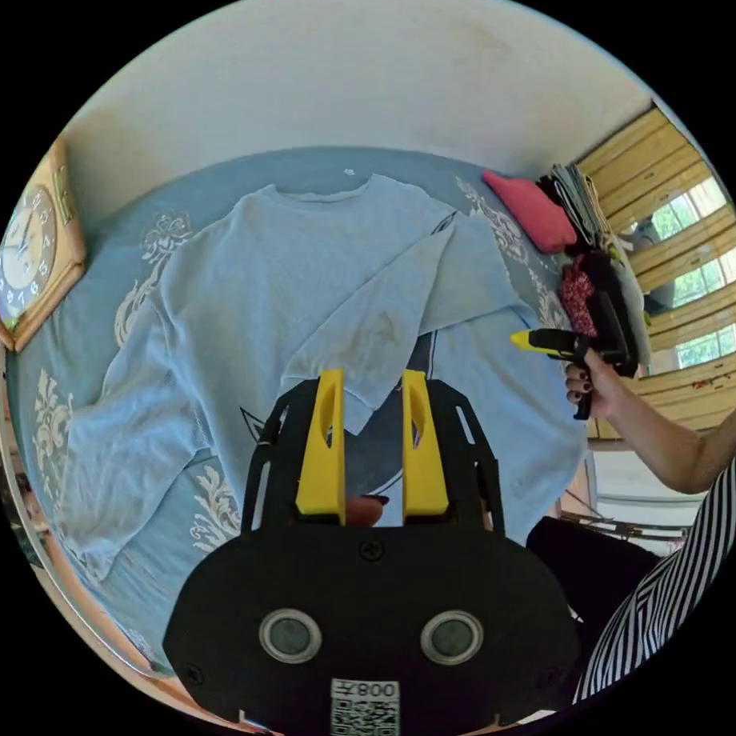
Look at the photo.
Measured from the camera, the closer of pixel column 455, row 484 and pixel column 558, row 294 is pixel column 455, row 484.
Pixel column 351, row 235 and pixel column 447, row 335 sit about 236 millimetres from each other.
The camera sees pixel column 378, row 294 at a depth of 335 millimetres.
